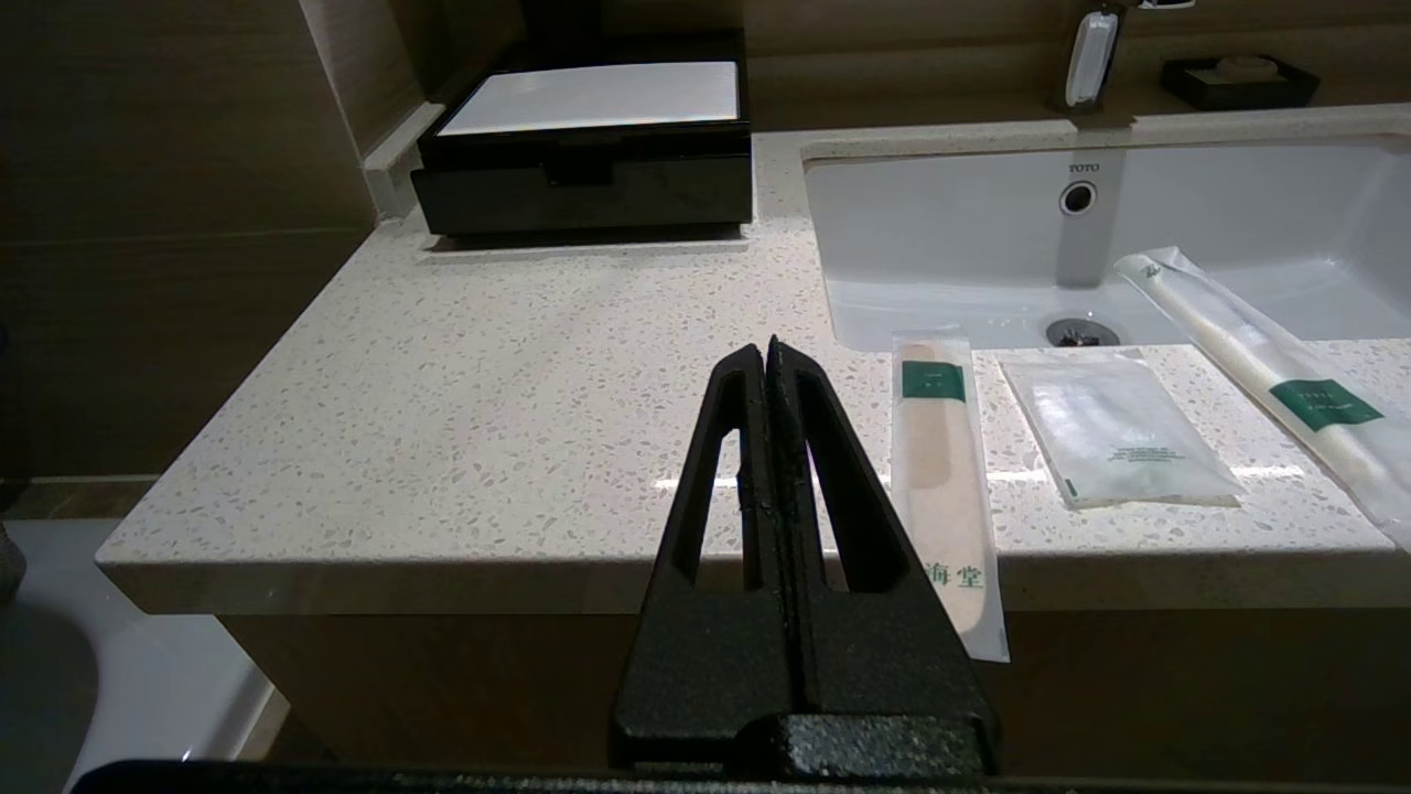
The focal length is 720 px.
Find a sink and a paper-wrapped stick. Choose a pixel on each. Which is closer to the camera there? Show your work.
Sink: pixel (1103, 221), depth ≈ 62.4 cm
Paper-wrapped stick: pixel (943, 474), depth ≈ 30.3 cm
Comparison: 30.3 < 62.4
Closer: paper-wrapped stick
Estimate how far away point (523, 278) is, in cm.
46.6
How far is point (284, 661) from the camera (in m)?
0.35
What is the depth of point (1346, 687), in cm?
33.1
